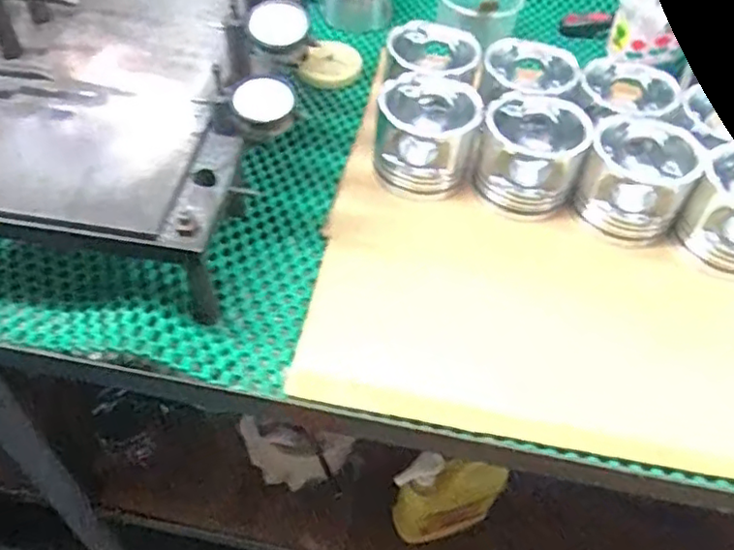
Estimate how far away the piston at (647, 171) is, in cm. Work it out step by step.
Edge pixels: (659, 119), (623, 240)
True size ≈ 14.0 cm
Size in pixels = √((659 - 623)² + (240 - 119)²) = 126 px
Focal length ≈ 630 px
Distance = focal length × true size / size in pixels = 630 × 14.0 / 126 = 70.0 cm
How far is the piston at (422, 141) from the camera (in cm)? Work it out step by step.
Edge pixels: (426, 74), (426, 196)
True size ≈ 14.0 cm
Size in pixels = 196 - 74 = 122 px
Distance = focal length × true size / size in pixels = 630 × 14.0 / 122 = 72.3 cm
